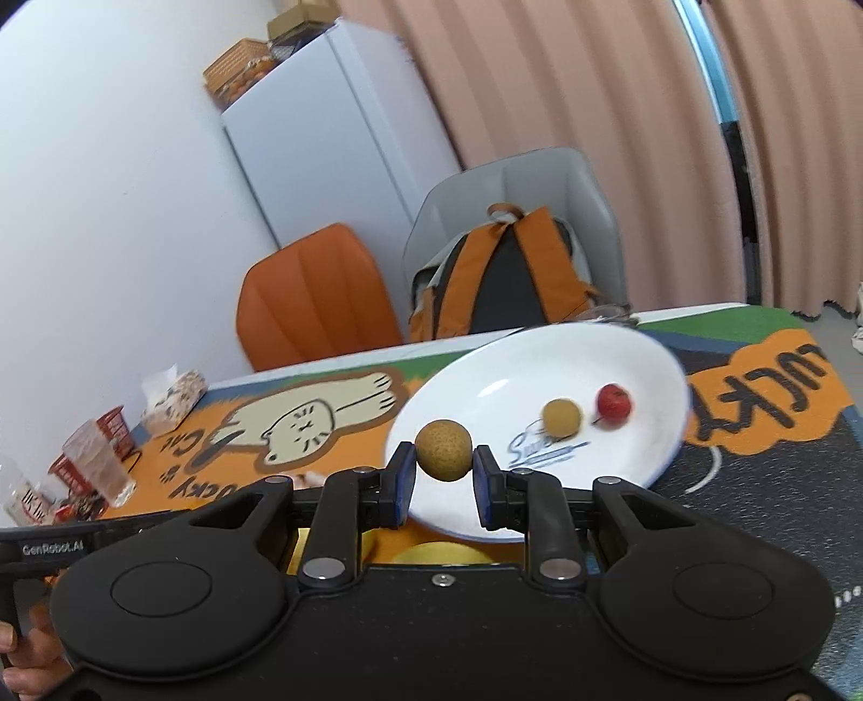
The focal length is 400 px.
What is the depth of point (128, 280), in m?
0.787
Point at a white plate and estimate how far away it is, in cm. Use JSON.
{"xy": [495, 390], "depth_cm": 33.0}
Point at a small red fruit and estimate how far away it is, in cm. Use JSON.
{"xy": [612, 400], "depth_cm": 24.6}
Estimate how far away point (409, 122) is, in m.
1.041
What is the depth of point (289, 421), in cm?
46.2
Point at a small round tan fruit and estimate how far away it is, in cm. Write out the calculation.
Location: (445, 448)
Edge pixels: (443, 419), (443, 481)
Apparent size = 481 - 419 = 62 px
Physical size ≈ 1.9 cm
Distance from the camera = focal length × physical size / apparent size = 400 × 1.9 / 62 = 12.3 cm
